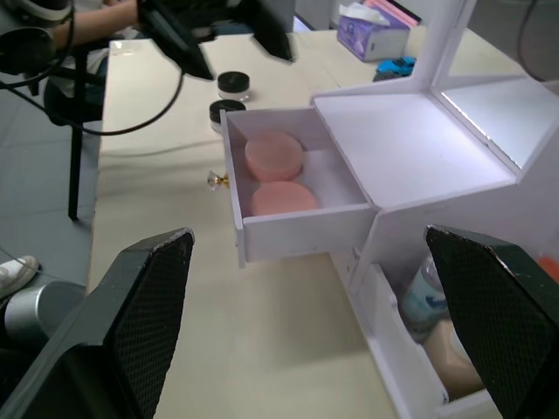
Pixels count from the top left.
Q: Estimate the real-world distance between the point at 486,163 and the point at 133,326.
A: 291 mm
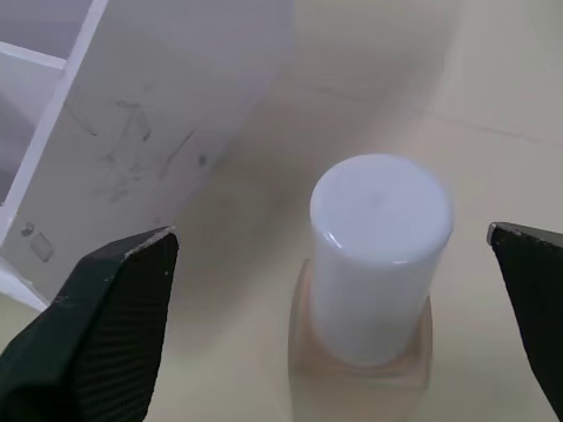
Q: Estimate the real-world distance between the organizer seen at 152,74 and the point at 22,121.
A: 78 mm
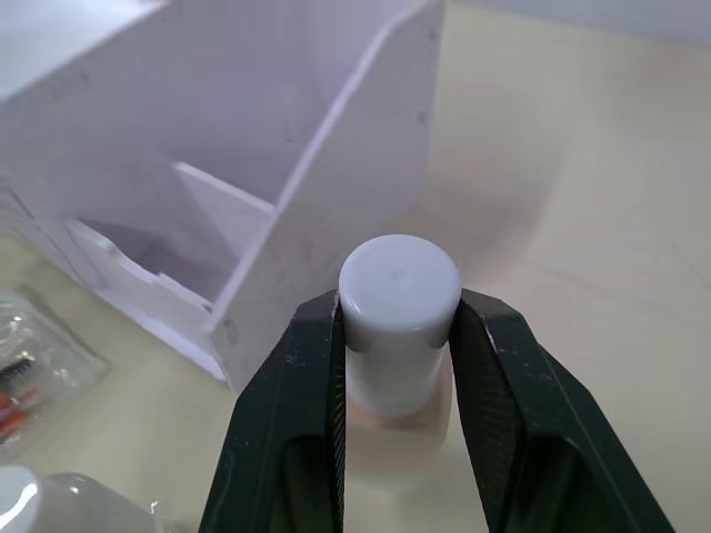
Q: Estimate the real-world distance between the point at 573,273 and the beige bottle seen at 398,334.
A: 229 mm
